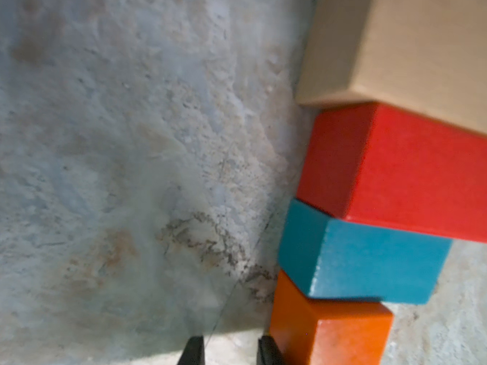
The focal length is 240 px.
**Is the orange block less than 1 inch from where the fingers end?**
No

